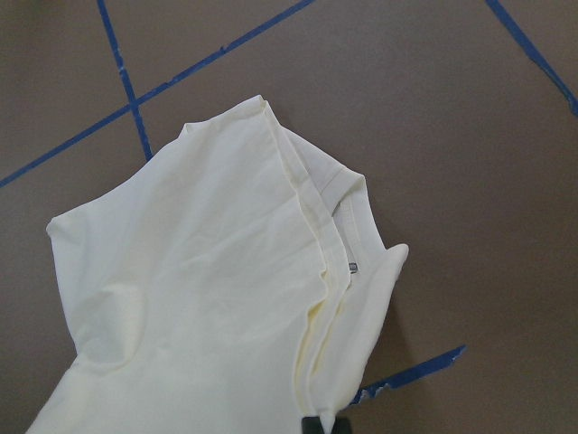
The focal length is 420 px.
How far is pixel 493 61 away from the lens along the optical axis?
393mm

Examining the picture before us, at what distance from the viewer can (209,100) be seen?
0.475 m

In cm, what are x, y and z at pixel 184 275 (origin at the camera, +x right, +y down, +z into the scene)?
(-10.3, 5.8, 40.6)

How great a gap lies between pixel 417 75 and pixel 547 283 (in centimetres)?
22.3

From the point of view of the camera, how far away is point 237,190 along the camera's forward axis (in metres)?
0.410

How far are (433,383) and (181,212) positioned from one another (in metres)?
0.279

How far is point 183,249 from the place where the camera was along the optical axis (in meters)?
0.414

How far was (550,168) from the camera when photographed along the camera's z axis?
35.3 cm

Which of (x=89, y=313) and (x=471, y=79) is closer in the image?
(x=471, y=79)

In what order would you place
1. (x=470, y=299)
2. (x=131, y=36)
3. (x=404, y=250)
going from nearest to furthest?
(x=404, y=250)
(x=470, y=299)
(x=131, y=36)

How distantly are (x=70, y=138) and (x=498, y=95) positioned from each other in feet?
1.600

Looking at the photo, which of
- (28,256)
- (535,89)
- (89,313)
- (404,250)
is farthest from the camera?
(28,256)

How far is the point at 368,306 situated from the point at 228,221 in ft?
0.607

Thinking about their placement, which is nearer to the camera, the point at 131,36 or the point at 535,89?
the point at 535,89

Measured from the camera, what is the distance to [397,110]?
1.339ft

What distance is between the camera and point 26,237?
0.503 metres

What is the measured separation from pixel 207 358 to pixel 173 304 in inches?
2.54

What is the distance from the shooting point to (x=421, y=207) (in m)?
0.377

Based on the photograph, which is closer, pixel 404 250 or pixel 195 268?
pixel 404 250

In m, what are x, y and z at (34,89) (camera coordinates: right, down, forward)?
(-0.350, -0.174, 0.571)

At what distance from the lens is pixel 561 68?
0.372m

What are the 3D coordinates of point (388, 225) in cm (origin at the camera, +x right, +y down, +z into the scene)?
(9.0, 0.9, 38.1)

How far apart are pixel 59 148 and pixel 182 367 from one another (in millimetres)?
330
